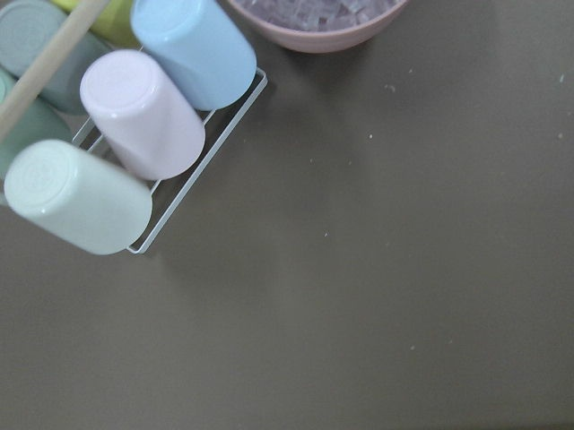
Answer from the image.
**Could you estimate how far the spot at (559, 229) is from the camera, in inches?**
about 15.5 inches

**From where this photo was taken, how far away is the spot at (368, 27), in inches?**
about 13.4 inches

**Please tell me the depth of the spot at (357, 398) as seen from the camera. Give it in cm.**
about 39.2 centimetres

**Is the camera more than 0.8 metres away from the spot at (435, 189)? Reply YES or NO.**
NO

